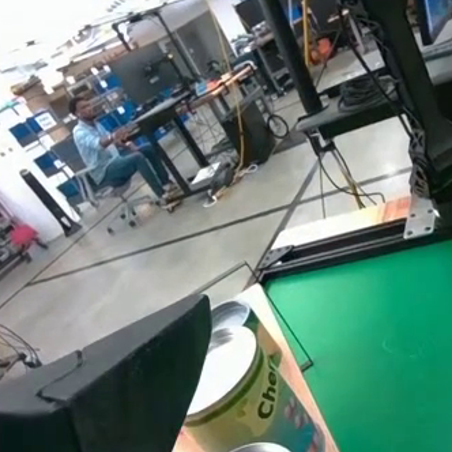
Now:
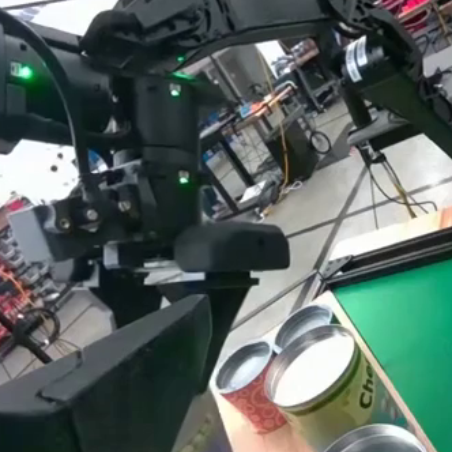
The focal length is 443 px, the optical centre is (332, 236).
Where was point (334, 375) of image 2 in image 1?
[232, 382]
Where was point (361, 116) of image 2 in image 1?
[312, 102]
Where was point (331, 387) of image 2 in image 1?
[226, 396]
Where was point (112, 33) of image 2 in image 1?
moved
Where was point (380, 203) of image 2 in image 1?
[330, 192]
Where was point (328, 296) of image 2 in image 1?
[256, 289]
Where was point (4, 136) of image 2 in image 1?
moved
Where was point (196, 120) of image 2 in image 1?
moved
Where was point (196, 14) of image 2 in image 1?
moved
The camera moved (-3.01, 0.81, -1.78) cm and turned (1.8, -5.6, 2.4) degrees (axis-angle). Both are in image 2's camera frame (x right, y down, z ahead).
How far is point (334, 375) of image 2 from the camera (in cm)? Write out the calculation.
In image 1: (232, 382)
Lens distortion: small
Without the rotation = (232, 382) rotated by (-1.8, 5.6, -2.4) degrees = (282, 398)
Shift in x = 282 − 334 = -52 px
Pixels from centre = 282 − 332 = -50 px
Depth = (focal length × move right − pixels from centre × move ahead) ÷ shift = (443 × (-3.01) − (-50) × (-1.78)) ÷ (-52) = (-1333.43 − 89) ÷ (-52) = -1422.43 ÷ (-52) = 27.4 cm
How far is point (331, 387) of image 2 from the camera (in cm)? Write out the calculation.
In image 1: (226, 396)
Lens distortion: small
Without the rotation = (226, 396) rotated by (-1.8, 5.6, -2.4) degrees = (277, 412)
Shift in x = 277 − 331 = -54 px
Pixels from centre = 277 − 332 = -55 px
Depth = (focal length × move right − pixels from centre × move ahead) ÷ shift = (443 × (-3.01) − (-55) × (-1.78)) ÷ (-54) = (-1333.43 − 97.9) ÷ (-54) = -1431.33 ÷ (-54) = 26.5 cm
